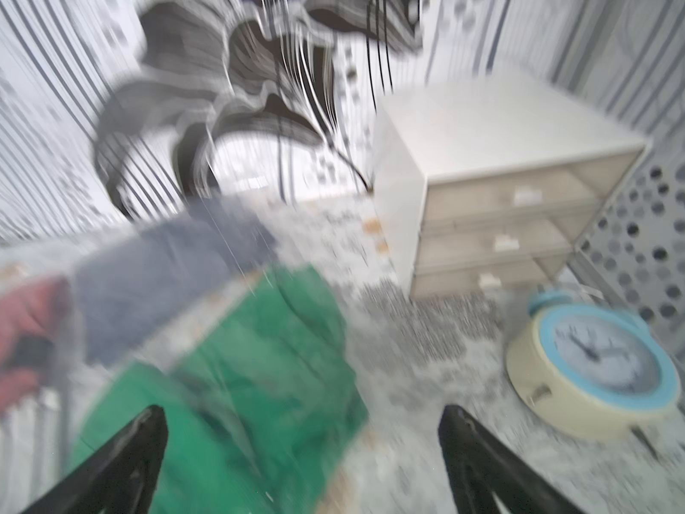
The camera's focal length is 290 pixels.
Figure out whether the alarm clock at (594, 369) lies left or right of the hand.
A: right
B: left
A
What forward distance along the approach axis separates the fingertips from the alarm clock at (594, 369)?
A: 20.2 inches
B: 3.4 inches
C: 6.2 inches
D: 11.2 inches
B
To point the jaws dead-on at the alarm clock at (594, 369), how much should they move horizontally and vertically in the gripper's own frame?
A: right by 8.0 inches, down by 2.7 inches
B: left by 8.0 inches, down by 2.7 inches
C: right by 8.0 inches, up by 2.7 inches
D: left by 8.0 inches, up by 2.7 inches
A
